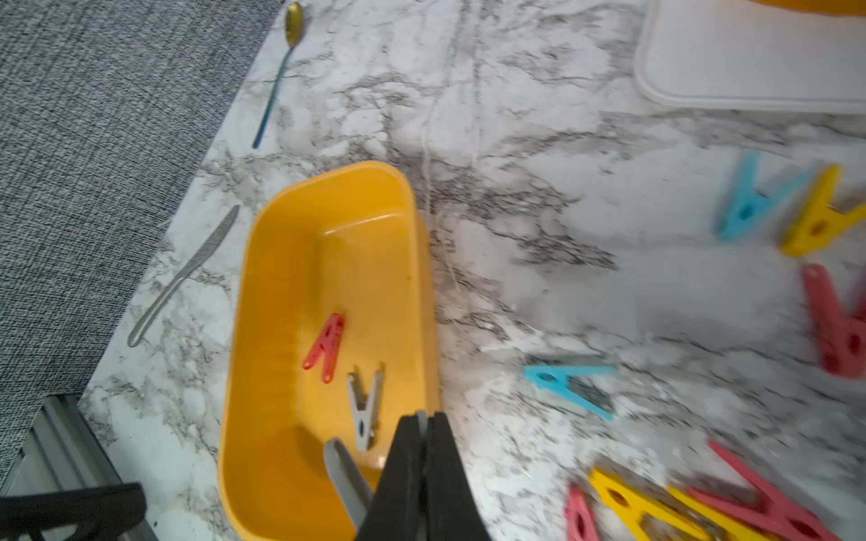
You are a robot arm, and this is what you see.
Operator: Of the yellow clothespin at (x=629, y=504) and the white tray at (x=723, y=53), which one is farther from the gripper's fingertips?
Robot: the white tray
Operator: From where the camera sits, is the yellow clothespin at (x=629, y=504) closer or farther than the silver knife at (x=220, y=231)?
Robot: closer
Operator: To line up with the silver knife at (x=220, y=231), should the gripper head left or head right?
Robot: left
Operator: Which way does the white tray at (x=723, y=53) have to go in the picture to reach the silver knife at (x=220, y=231)? Up or down?
Robot: down
